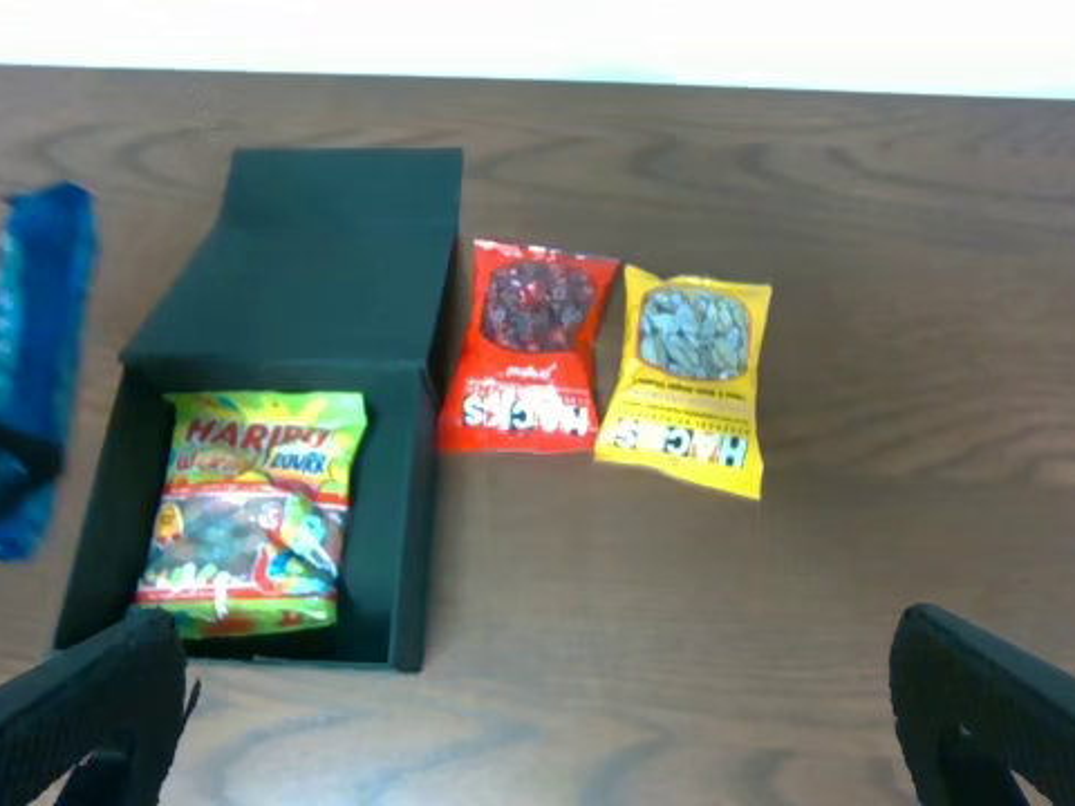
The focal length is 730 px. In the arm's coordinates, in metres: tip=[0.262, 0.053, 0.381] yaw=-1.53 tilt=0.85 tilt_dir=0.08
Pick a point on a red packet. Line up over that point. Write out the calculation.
Red packet: pixel (520, 406)
Spot straight below the gripper: (554, 714)
Offset right in the image: about -0.023 m
Offset up in the image: about 0.198 m
Image right, in the arm's axes = (cos(yaw), sin(yaw)) = (cos(-1.53), sin(-1.53)) = (0.041, -0.999)
Image up, in the arm's axes = (-sin(yaw), cos(yaw)) = (0.999, 0.041)
Move = offset right * image right + offset up * image up = -0.023 * (0.041, -0.999) + 0.198 * (0.999, 0.041) = (0.197, 0.031) m
Goal = tip + move = (0.262, 0.053) + (0.197, 0.031) = (0.459, 0.084) m
Distance to move = sqrt(0.197^2 + 0.031^2) = 0.199 m
Already lined up (within 0.02 m)? 0.199 >= 0.02, so no
